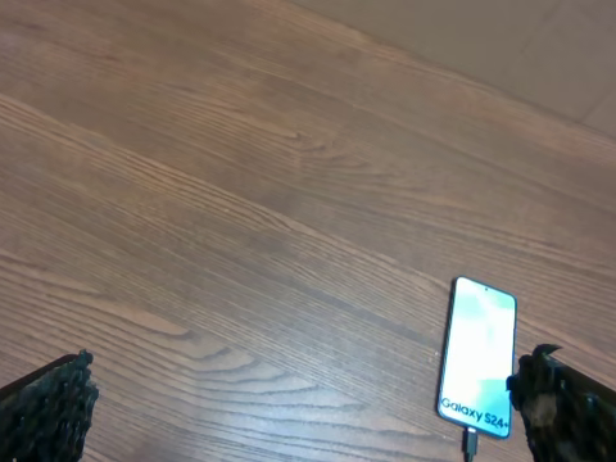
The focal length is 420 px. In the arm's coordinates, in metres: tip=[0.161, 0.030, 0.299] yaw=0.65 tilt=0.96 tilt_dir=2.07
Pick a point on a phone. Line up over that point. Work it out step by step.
Phone: pixel (478, 361)
Where the gripper would land: (214, 434)
Gap right in the picture ≈ 0.265 m
Gap up in the picture ≈ 0.074 m
Picture right, in the arm's axes = (cos(yaw), sin(yaw)) = (cos(0.65), sin(0.65)) = (0.796, 0.605)
Picture up, in the arm's axes = (-sin(yaw), cos(yaw)) = (-0.605, 0.796)
Move = gap right × picture right + gap up × picture up = 0.265 × (0.796, 0.605) + 0.074 × (-0.605, 0.796) = (0.166, 0.219) m
Goal = tip + move = (0.161, 0.030) + (0.166, 0.219) = (0.327, 0.249) m
Distance to move = √(0.166² + 0.219²) = 0.275 m
Lined up to begin with (within 0.02 m)? 0.275 ≥ 0.02, so no
